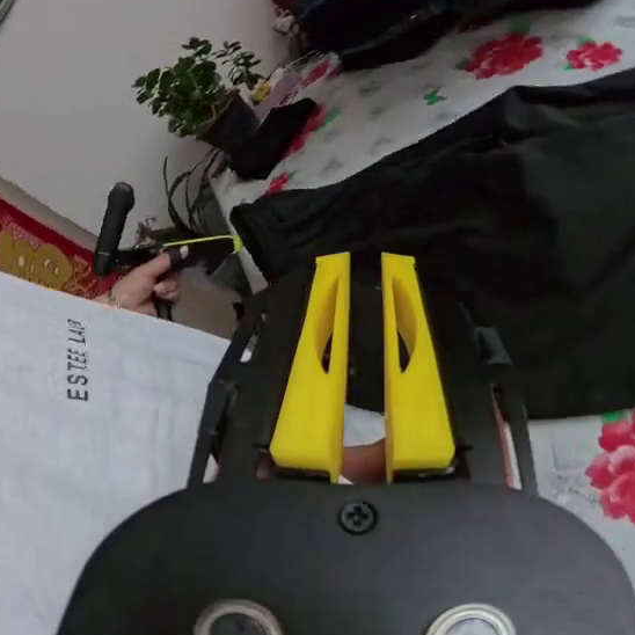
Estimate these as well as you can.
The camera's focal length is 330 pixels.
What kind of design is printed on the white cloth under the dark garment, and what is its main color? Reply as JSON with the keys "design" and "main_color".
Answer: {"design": "flowers", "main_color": "red"}
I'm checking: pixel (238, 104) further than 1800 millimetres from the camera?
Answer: Nope
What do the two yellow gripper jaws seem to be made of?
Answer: They seem to be made of plastic.
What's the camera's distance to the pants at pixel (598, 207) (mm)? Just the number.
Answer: 162
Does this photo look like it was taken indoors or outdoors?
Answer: It looks like it was taken indoors, in a room with a plain pale wall.
